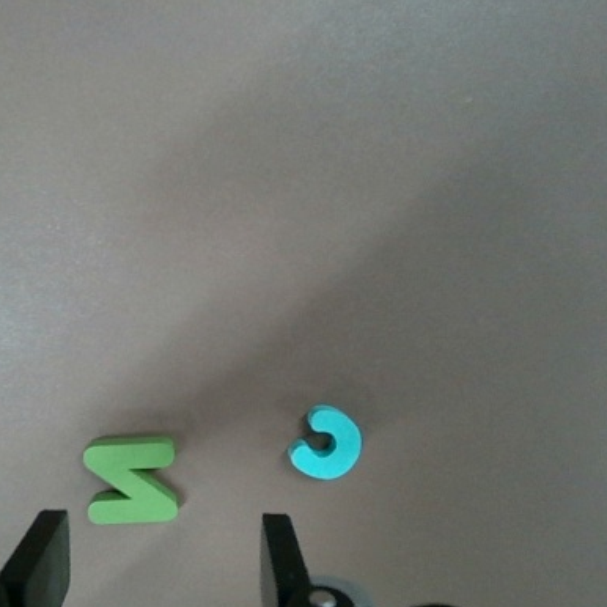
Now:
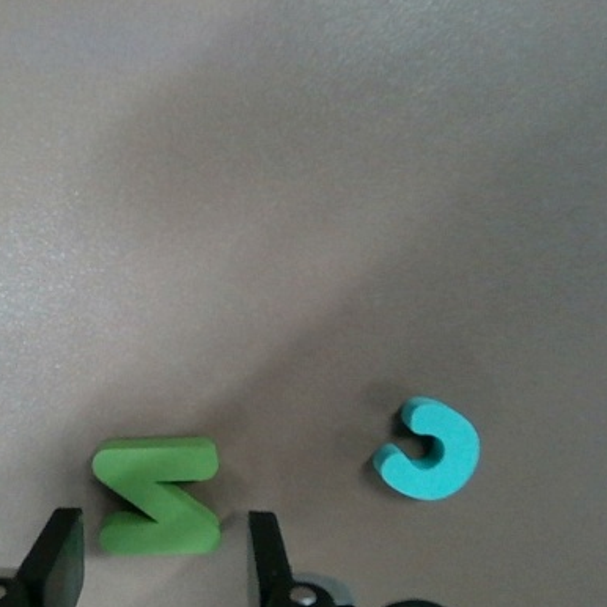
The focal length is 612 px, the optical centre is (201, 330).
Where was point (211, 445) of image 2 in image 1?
[170, 441]
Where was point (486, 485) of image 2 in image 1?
[371, 468]
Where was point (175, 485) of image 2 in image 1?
[144, 471]
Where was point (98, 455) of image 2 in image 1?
[87, 450]
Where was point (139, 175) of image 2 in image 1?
[117, 246]
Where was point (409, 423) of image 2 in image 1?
[312, 424]
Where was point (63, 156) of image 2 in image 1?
[62, 232]
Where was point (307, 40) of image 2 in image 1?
[236, 152]
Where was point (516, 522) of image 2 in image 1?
[394, 496]
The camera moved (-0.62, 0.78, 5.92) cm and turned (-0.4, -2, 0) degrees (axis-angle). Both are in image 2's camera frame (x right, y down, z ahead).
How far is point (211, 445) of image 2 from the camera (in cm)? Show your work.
Same point in image 1: (170, 441)
Lens distortion: small
Without the rotation = (170, 441) rotated by (0.4, 2, 0) degrees = (191, 436)
Shift in x = 191 − 211 = -20 px
Pixels from centre = 191 − 201 = -10 px
Depth = (focal length × move right − pixels from centre × move ahead) / shift = (612 × (-0.62) − (-10) × 5.92) / (-20) = (-379.44 − (-59.2)) / (-20) = -320.24 / (-20) = 16.0 cm
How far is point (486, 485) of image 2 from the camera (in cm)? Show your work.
Same point in image 1: (371, 468)
Lens distortion: small
Without the rotation = (371, 468) rotated by (0.4, 2, 0) degrees = (394, 465)
Shift in x = 394 − 486 = -92 px
Pixels from centre = 394 − 201 = 193 px
Depth = (focal length × move right − pixels from centre × move ahead) / shift = (612 × (-0.62) − 193 × 5.92) / (-92) = (-379.44 − 1142.56) / (-92) = -1522 / (-92) = 16.5 cm
